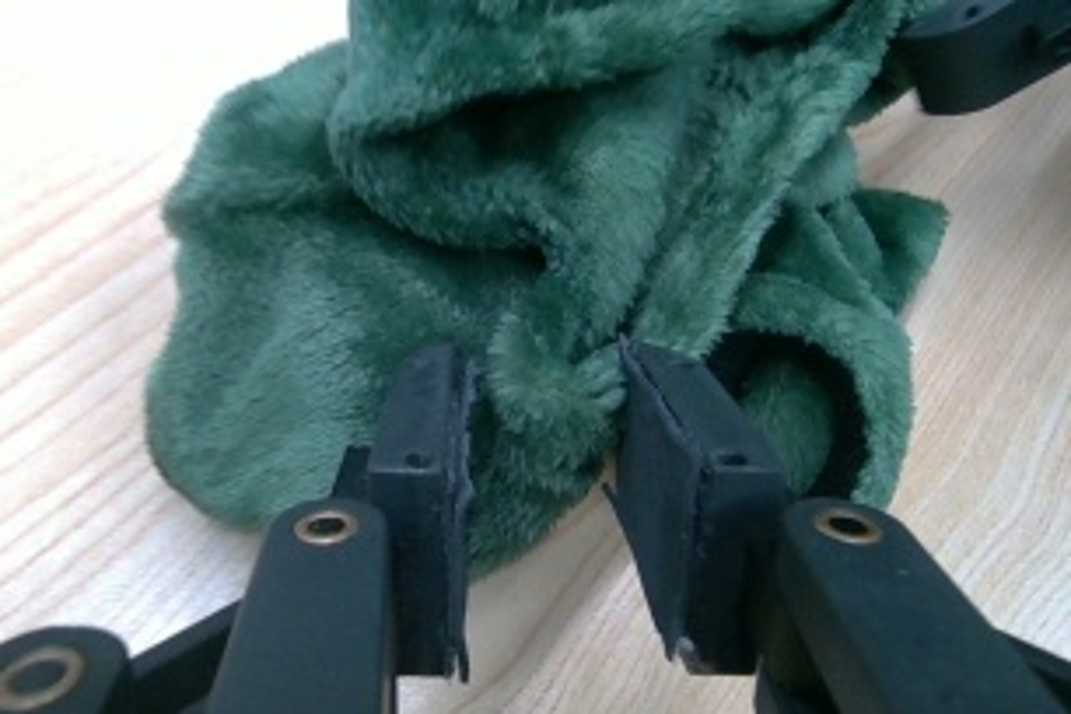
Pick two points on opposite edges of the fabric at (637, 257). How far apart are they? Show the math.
Physical span ≈ 14.1 cm
Opposite edges: (180, 257), (932, 257)
Span in the image = 932 − 180 = 752 px
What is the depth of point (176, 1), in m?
0.224
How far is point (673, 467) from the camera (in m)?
0.081
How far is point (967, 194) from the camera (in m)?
0.206
